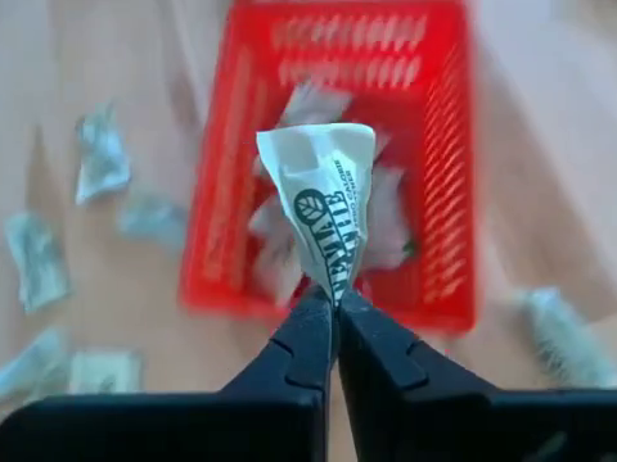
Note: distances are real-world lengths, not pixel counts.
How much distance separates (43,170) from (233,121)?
145 mm

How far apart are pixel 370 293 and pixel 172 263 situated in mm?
110

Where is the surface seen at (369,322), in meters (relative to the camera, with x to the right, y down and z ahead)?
(0.012, 0.018, 0.084)

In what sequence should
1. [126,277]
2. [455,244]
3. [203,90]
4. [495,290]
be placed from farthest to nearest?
[203,90] → [126,277] → [495,290] → [455,244]

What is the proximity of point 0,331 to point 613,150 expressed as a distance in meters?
0.35

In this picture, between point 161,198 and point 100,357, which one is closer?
point 100,357

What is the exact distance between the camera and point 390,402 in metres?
0.06

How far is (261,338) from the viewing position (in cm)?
21.3

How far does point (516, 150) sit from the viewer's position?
0.23 meters

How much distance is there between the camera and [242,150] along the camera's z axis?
0.22 meters

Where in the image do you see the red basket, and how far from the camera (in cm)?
[422,167], 22.6 cm

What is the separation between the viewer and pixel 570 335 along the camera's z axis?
0.622 feet

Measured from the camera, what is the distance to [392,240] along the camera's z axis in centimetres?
21.4

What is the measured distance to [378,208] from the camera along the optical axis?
0.22 m

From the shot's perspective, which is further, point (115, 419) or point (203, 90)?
point (203, 90)

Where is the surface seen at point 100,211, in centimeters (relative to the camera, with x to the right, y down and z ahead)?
(-12.5, -1.2, 24.7)

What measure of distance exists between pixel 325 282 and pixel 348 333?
0.070 feet

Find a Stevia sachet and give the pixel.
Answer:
[328, 204]

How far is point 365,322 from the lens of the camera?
84 millimetres
